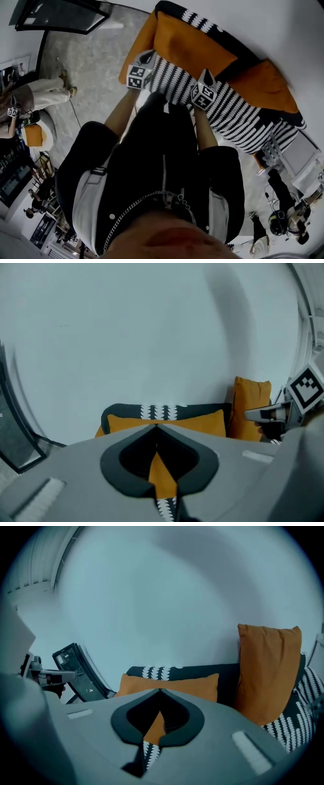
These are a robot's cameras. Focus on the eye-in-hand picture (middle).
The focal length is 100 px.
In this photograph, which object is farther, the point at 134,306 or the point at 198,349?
the point at 198,349

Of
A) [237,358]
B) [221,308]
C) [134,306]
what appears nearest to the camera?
[134,306]

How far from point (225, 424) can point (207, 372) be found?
1.184 feet

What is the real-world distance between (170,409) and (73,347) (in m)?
0.566

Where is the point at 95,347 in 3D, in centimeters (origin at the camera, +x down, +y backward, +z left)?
(-19.1, -34.0, 29.0)

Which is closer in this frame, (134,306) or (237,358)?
(134,306)

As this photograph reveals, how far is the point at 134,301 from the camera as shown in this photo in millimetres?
281

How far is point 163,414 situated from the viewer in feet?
1.585

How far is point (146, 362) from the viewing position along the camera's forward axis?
41.6 centimetres

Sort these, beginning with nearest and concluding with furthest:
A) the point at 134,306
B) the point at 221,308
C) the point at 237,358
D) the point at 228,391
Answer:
the point at 134,306 < the point at 221,308 < the point at 237,358 < the point at 228,391

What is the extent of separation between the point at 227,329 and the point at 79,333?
2.411 feet

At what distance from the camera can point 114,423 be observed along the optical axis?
36.7cm

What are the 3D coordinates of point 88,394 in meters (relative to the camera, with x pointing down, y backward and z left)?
(0.020, -0.436, 0.383)

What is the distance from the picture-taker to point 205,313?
1.136 feet

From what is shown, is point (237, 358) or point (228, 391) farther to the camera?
point (228, 391)

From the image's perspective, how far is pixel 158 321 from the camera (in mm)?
338

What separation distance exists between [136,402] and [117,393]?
10.6 centimetres

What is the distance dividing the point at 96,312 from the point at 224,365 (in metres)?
0.704

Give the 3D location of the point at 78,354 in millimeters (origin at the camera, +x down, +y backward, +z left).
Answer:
(-163, -336, 386)

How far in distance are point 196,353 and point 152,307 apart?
11.49 inches

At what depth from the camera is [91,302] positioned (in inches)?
9.55

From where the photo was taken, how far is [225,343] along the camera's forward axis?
0.432 meters

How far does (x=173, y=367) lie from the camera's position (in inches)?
17.76
